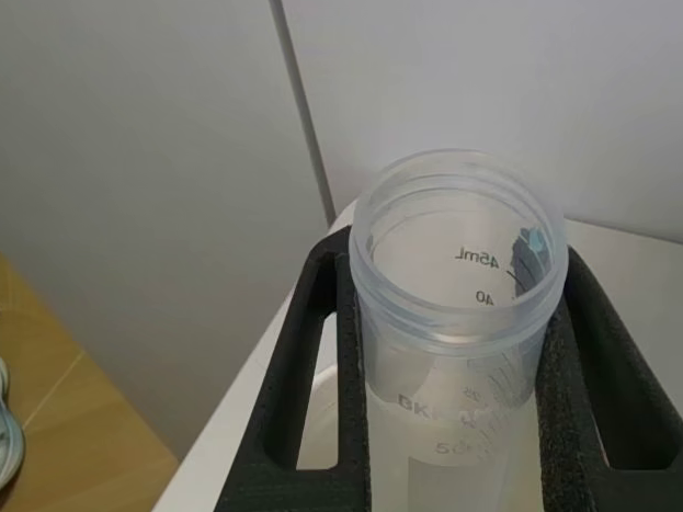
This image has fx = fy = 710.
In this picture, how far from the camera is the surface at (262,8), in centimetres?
about 29.9 cm

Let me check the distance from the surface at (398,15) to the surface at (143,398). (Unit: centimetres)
about 75.5 cm

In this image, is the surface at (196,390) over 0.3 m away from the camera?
yep

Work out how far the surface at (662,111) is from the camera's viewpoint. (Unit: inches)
about 9.6 in

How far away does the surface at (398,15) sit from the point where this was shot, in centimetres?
about 26.9 cm

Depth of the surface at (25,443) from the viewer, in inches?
about 45.4 in

